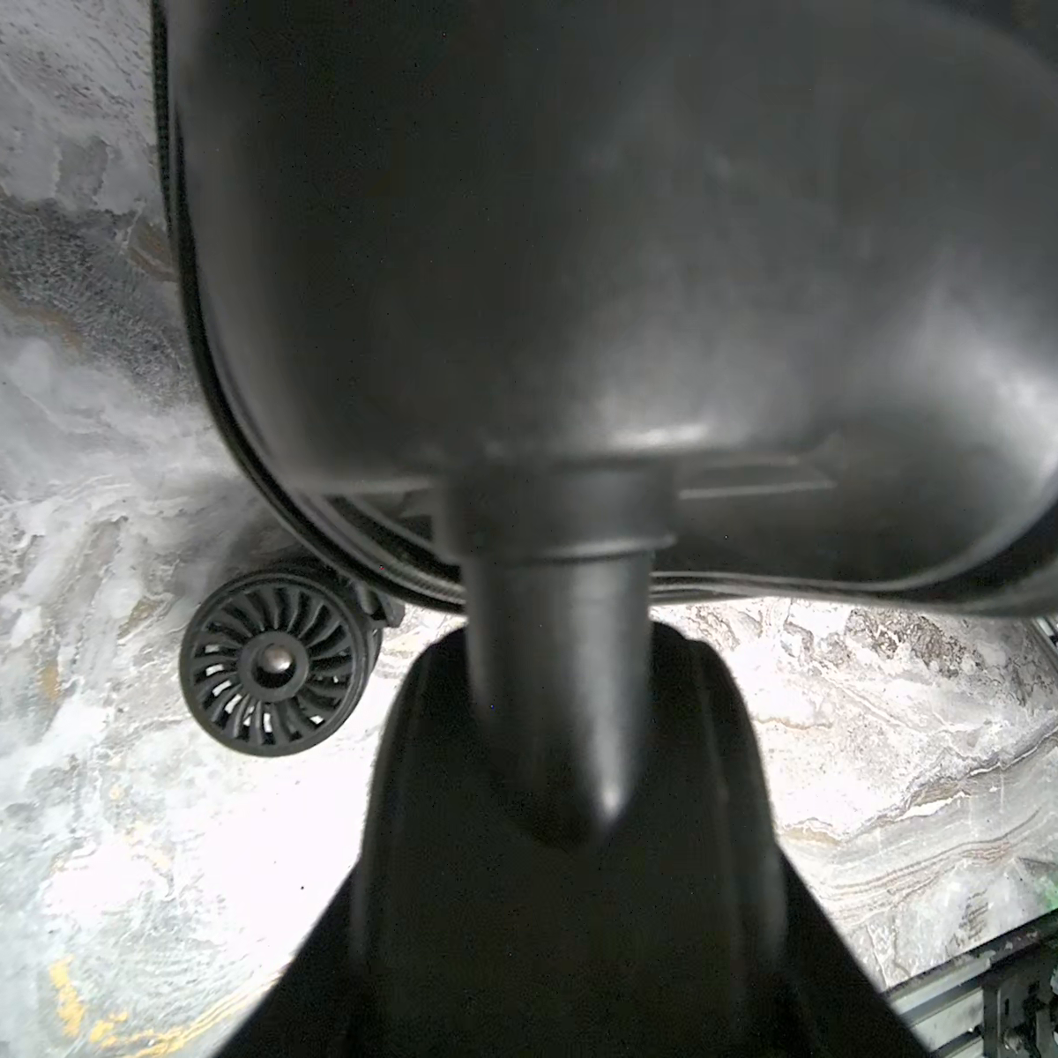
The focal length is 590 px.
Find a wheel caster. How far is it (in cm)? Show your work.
Pixel: (280, 637)
Endpoints: (212, 593), (342, 723)
Apparent size = √((342 - 212)² + (723 - 593)²) = 184 px
Physical size ≈ 5.4 cm
Depth = focal length × physical size / apparent size = 590 × 5.4 / 184 = 17.3 cm
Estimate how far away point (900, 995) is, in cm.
36.9
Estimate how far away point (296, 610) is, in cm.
18.4
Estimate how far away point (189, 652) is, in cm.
17.7
